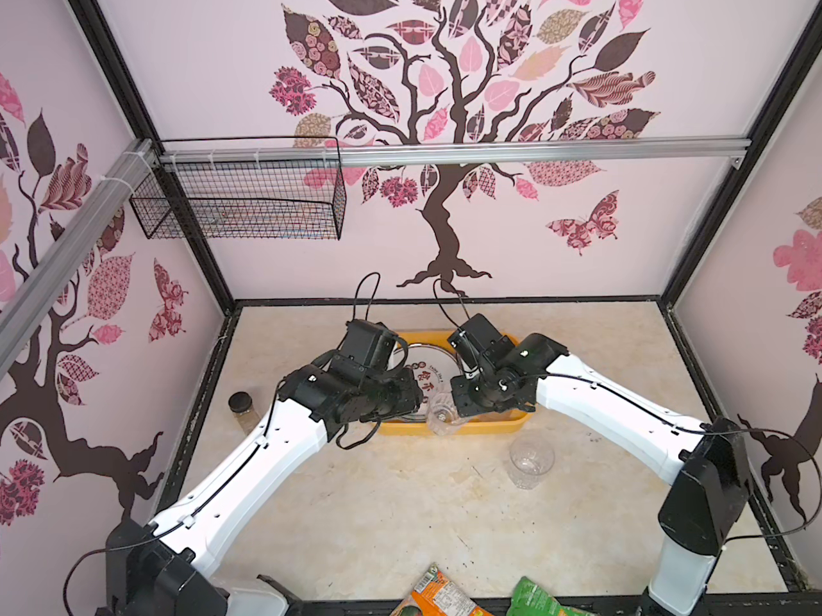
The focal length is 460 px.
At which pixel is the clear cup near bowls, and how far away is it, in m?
(529, 460), 0.944 m
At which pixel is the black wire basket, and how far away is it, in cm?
(293, 188), 96.3 cm
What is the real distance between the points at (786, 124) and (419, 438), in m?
0.93
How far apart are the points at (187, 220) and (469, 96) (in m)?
0.67
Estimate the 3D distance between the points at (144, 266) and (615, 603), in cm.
102.7
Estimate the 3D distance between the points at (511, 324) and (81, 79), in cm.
97.4
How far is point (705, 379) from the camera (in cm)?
113.4
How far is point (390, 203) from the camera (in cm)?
106.9
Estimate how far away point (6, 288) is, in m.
0.62
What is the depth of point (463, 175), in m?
1.01
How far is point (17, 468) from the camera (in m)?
0.64
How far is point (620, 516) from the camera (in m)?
0.88
